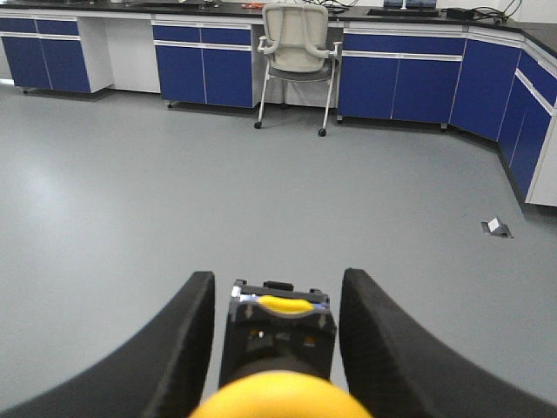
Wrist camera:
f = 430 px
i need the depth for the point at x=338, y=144 114.6 in
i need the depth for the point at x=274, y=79 141.1 in
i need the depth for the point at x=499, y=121 106.5 in
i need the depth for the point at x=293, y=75 118.3 in
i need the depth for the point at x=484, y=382 2.7 in
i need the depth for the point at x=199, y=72 132.5 in
